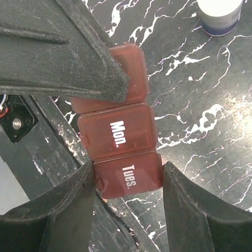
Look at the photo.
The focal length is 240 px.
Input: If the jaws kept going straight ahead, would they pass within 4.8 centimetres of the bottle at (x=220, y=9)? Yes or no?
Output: No.
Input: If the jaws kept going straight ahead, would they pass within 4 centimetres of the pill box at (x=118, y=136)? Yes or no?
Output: Yes.
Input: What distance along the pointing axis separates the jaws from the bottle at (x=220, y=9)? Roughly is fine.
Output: 8 inches.
